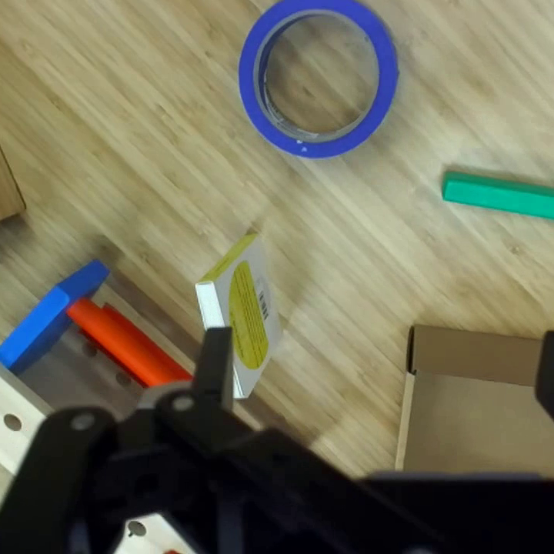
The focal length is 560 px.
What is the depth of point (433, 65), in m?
0.37
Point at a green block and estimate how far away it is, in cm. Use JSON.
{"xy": [515, 197], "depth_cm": 35.7}
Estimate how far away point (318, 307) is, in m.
0.45
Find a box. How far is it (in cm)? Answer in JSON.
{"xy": [238, 306], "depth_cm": 38.5}
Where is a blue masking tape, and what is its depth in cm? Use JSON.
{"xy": [310, 145], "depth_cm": 37.7}
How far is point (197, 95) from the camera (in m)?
0.41
